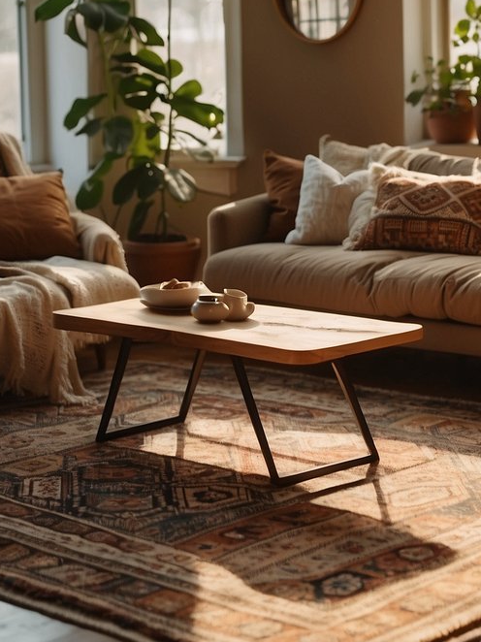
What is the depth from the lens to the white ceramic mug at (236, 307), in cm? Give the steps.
Edges: (224, 304), (255, 304)
True size across the view ≈ 9.4 cm
Apparent size = 255 - 224 = 31 px
Focal length ≈ 1350 px
Depth = focal length · true size / apparent size = 1350 · 9.4 / 31 = 409.4 cm
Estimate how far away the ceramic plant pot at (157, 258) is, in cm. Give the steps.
Edges: (126, 263), (201, 255)
True size across the view ≈ 35.8 cm
Apparent size = √((201 - 126)² + (263 - 255)²) = 75 px
Depth = focal length · true size / apparent size = 1350 · 35.8 / 75 = 644.4 cm
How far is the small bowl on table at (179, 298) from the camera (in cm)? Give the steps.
Edges: (139, 294), (210, 293)
True size across the view ≈ 22.5 cm
Apparent size = √((210 - 139)² + (294 - 293)²) = 71 px
Depth = focal length · true size / apparent size = 1350 · 22.5 / 71 = 427.8 cm
